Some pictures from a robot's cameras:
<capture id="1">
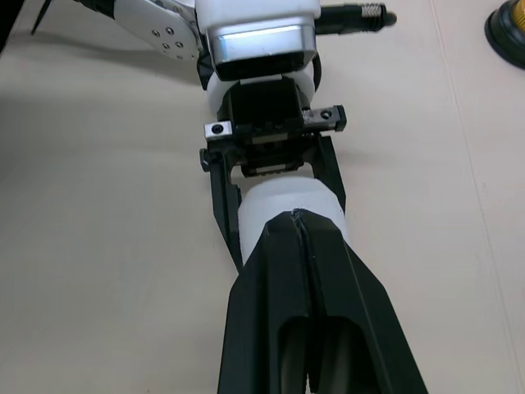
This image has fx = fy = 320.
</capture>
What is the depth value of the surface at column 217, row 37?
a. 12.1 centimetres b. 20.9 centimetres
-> a
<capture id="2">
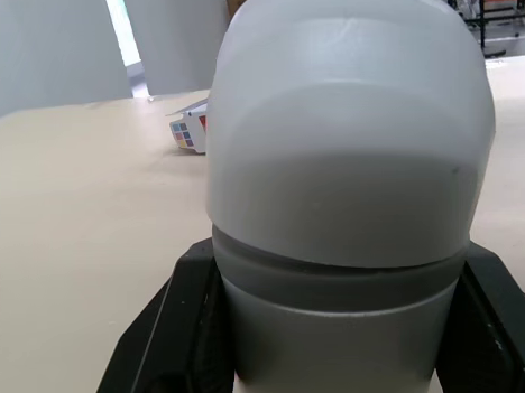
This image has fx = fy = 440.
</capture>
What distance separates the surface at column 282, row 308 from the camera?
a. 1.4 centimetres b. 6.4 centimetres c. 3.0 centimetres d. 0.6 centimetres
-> b
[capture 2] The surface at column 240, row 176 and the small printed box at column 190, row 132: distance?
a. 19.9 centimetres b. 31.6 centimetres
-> b
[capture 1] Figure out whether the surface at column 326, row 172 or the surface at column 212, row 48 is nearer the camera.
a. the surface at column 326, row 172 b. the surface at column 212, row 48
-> b
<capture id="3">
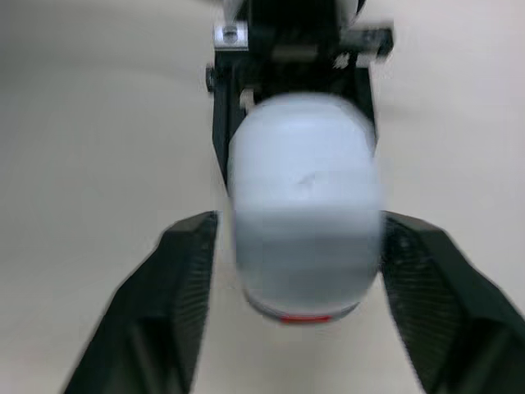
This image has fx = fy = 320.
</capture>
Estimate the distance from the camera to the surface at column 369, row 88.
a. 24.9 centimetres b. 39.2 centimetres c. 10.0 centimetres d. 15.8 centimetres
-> d
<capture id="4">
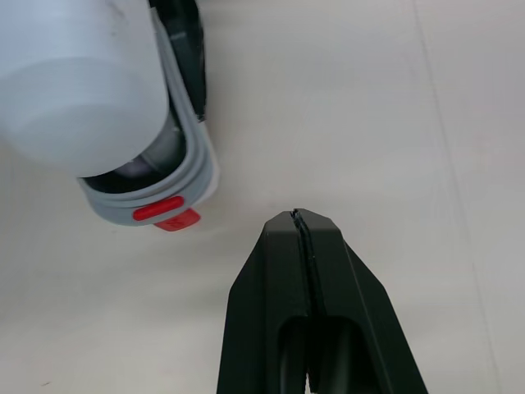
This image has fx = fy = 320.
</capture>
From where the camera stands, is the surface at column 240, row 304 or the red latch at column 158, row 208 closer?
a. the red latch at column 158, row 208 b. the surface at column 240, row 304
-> b
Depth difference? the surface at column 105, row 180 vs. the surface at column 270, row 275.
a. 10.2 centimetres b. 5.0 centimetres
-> b
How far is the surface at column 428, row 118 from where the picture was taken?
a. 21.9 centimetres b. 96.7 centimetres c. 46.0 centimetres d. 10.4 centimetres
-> a
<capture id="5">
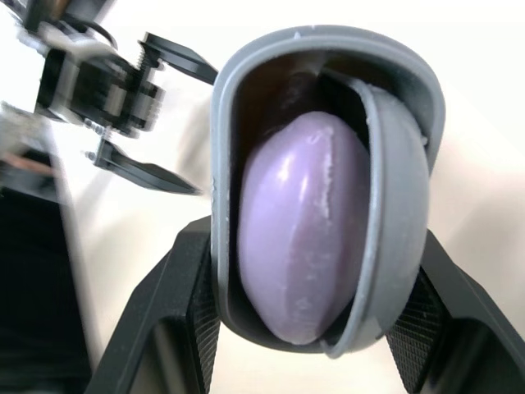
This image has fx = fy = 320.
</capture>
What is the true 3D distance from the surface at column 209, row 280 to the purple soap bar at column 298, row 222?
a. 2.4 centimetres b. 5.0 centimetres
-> a
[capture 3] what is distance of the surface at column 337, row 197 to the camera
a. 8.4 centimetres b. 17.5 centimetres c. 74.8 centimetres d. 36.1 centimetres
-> a
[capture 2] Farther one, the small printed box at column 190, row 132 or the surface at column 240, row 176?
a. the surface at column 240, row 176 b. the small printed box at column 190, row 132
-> b
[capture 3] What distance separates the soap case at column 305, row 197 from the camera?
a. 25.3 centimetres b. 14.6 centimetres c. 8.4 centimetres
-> c
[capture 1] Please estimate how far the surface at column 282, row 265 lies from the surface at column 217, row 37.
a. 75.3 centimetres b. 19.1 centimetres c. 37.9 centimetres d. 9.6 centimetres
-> d
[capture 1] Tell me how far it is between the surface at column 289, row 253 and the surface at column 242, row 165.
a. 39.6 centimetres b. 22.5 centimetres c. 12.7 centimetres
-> c
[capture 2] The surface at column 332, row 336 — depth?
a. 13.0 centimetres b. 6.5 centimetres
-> b
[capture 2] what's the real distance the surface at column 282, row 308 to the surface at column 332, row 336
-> 0.9 centimetres
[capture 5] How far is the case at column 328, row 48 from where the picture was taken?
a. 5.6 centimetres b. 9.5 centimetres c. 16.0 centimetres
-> a
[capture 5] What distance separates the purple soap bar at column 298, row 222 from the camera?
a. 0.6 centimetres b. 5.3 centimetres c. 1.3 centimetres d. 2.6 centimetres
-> b
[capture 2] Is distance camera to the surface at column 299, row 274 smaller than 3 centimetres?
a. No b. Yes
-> a
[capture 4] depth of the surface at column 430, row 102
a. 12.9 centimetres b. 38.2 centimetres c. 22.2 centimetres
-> c
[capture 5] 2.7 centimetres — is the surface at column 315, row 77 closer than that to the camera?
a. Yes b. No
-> b
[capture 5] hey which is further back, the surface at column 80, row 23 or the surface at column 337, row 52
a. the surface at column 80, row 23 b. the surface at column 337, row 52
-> a
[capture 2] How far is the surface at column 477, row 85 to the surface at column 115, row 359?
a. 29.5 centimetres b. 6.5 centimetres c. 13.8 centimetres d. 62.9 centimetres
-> b
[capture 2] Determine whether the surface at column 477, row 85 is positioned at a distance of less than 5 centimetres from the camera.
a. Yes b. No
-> b
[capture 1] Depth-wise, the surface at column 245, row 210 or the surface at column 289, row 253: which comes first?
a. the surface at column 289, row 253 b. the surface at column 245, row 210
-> a
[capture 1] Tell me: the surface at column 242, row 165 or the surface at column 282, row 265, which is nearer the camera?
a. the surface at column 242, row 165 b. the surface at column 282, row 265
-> b
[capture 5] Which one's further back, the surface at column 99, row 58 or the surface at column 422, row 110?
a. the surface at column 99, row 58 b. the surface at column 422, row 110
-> a
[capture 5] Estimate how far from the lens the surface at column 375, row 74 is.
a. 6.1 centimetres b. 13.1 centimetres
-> a
